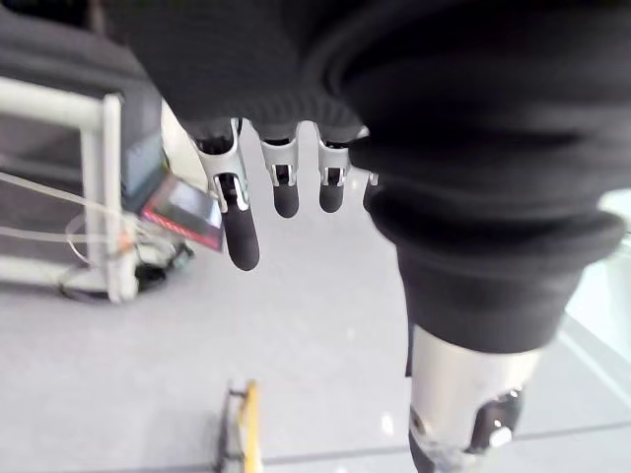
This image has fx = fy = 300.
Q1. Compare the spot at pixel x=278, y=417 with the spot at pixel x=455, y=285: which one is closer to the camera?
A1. The spot at pixel x=455, y=285.

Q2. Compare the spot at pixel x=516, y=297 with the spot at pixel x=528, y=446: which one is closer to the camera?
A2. The spot at pixel x=516, y=297.

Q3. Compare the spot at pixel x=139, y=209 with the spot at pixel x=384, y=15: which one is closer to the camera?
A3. The spot at pixel x=384, y=15.

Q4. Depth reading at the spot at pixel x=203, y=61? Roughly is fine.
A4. About 3 inches.

